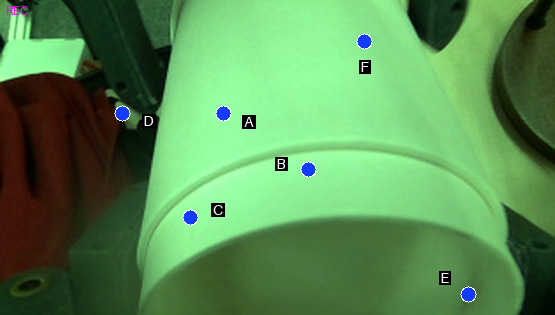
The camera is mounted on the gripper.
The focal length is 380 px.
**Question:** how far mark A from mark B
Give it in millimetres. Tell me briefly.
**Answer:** Straight-line distance, mark A to mark B: 18 millimeters.

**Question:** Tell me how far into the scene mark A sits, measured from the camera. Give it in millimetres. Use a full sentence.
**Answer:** Mark A is at a depth of 61 millimeters.

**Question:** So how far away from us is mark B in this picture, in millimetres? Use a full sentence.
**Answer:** Along the camera's viewing axis, mark B is 51 millimeters out.

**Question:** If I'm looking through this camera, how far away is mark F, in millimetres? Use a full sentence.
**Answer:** The estimated depth of mark F from the camera is 70 millimeters.

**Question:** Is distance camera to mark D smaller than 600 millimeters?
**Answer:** yes

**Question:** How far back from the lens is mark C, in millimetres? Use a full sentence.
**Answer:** The camera is separated from mark C by 54 millimeters.

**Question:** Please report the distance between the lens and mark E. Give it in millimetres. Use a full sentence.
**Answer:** Measured from the camera, mark E is 69 millimeters away.

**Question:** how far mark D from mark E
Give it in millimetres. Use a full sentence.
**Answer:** The distance from mark D to mark E is 313 millimeters.

